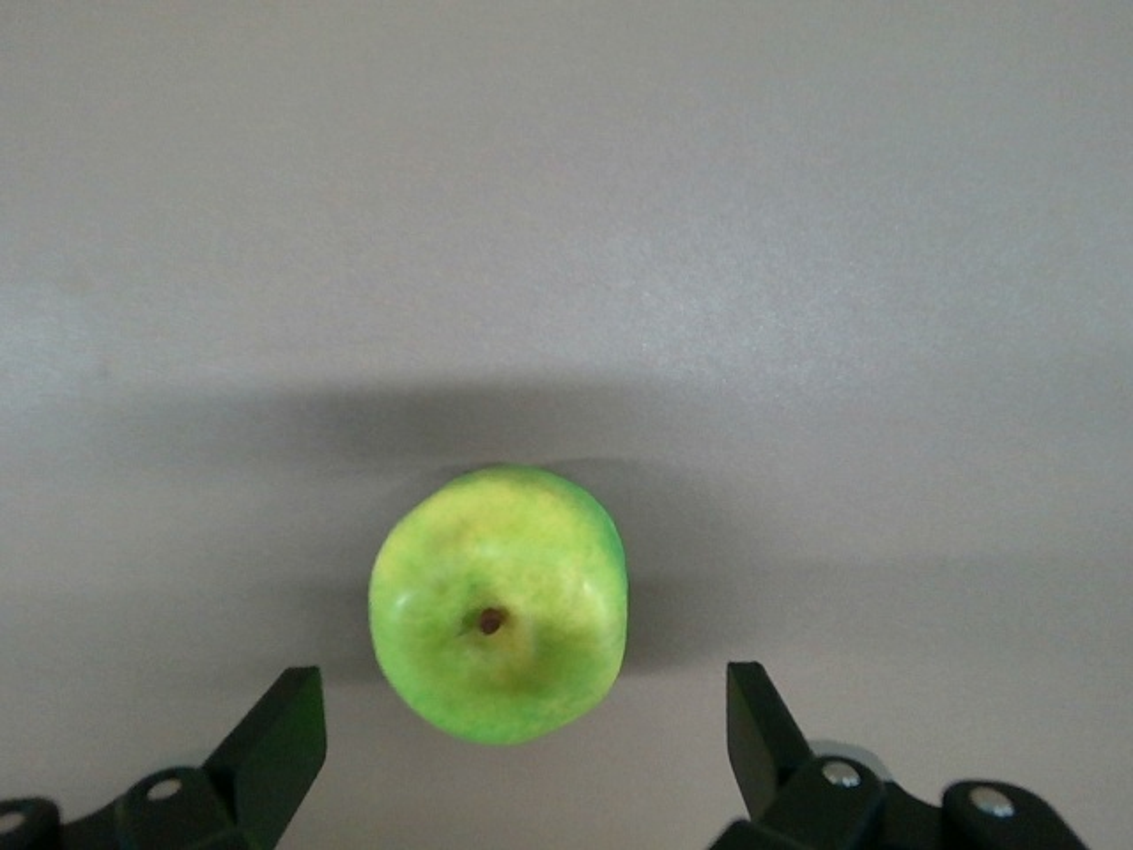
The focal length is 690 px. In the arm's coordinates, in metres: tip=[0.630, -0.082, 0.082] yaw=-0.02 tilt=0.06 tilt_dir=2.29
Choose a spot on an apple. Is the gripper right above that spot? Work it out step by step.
Apple: at (500, 602)
Where the gripper would land: (534, 637)
Offset right in the image ≈ -0.009 m
Offset up in the image ≈ 0.009 m
Image right, in the arm's axes = (cos(yaw), sin(yaw)) = (cos(-0.02), sin(-0.02)) = (1.000, -0.020)
Image up, in the arm's axes = (-sin(yaw), cos(yaw)) = (0.020, 1.000)
Move = offset right * image right + offset up * image up = -0.009 * (1.000, -0.020) + 0.009 * (0.020, 1.000) = (-0.009, 0.009) m
New position = tip + move = (0.630, -0.082) + (-0.009, 0.009) = (0.621, -0.073) m
Distance to move = sqrt((-0.009)^2 + 0.009^2) = 0.013 m
Lined up (within 0.02 m)? 0.013 < 0.02, so yes
